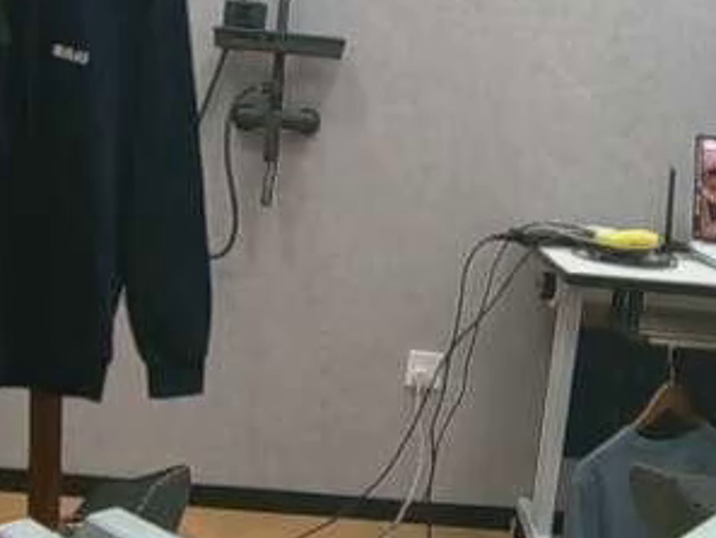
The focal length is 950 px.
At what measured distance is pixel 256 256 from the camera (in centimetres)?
219.5

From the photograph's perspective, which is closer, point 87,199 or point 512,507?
point 87,199

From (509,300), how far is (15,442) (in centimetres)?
121.1

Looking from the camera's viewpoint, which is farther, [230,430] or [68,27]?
[230,430]

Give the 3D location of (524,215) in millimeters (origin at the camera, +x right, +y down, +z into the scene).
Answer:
(382, -123, 2183)

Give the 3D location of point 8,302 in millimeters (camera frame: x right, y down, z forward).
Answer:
(-470, 45, 1277)

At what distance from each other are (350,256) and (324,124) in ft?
1.013

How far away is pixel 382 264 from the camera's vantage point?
220.0cm

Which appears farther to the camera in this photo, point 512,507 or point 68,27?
point 512,507

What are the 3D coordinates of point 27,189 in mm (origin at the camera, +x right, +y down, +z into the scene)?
(-433, -105, 1245)

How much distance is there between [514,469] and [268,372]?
2.079 feet

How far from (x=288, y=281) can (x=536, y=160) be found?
633 mm

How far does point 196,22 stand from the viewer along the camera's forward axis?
82.15 inches

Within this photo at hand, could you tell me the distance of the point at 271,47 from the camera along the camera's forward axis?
2005mm

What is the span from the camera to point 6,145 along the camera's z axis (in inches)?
48.32

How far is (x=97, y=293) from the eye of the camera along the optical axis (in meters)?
1.243

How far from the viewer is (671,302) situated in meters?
1.771

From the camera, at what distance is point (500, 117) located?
7.039 feet

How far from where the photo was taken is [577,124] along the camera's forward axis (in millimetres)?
2150

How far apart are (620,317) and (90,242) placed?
3.375ft

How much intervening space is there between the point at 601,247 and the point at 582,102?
0.438 metres
